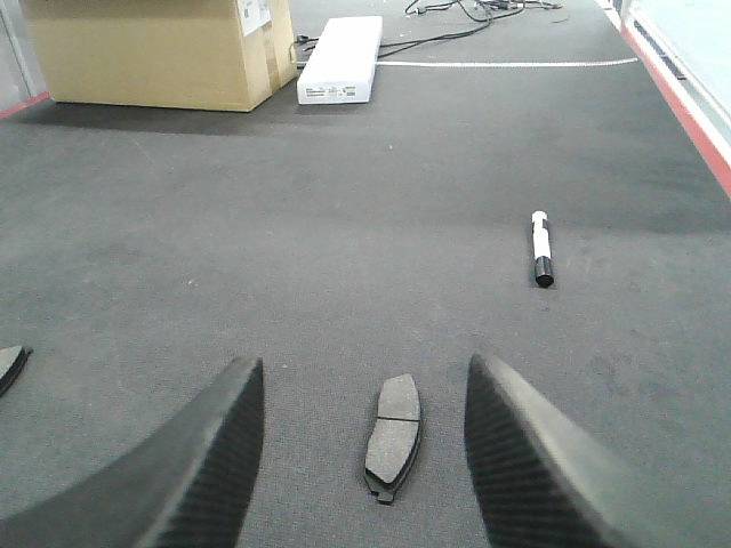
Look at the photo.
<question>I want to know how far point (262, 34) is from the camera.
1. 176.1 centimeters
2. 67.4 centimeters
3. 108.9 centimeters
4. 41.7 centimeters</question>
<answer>3</answer>
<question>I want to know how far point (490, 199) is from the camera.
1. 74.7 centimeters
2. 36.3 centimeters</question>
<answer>1</answer>
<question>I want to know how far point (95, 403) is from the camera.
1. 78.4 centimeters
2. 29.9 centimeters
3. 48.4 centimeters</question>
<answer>3</answer>
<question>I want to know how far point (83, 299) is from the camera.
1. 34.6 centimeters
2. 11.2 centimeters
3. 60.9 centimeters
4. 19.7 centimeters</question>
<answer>3</answer>
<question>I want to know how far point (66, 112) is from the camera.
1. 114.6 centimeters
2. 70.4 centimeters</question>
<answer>1</answer>
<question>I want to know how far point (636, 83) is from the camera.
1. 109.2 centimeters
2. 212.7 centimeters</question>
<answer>1</answer>
